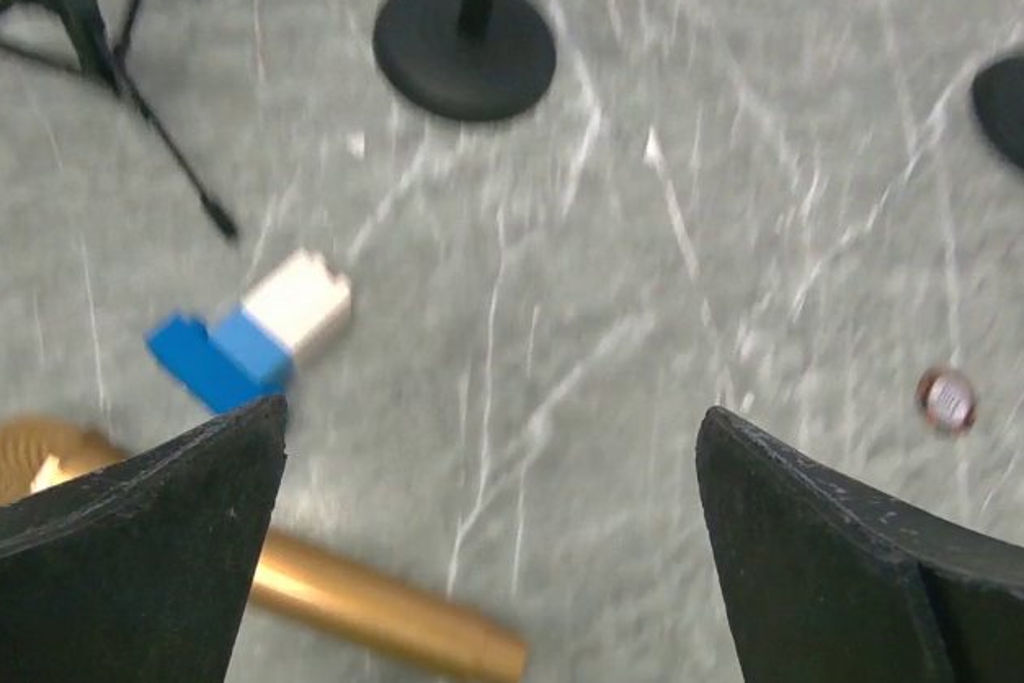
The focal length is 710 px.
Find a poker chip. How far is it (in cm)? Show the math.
Position in the image: (946, 397)
Edges: (946, 368), (946, 432)
Size in the image = 432 - 368 = 64 px
Actual size ≈ 4.0 cm
Depth = focal length × actual size / size in the image = 710 × 4.0 / 64 = 44.4 cm
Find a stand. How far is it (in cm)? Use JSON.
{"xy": [461, 35], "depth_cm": 40.7}
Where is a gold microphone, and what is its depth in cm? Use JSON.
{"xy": [38, 451], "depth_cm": 26.6}
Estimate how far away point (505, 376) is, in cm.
36.6
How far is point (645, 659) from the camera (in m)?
0.336
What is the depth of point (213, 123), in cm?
37.5
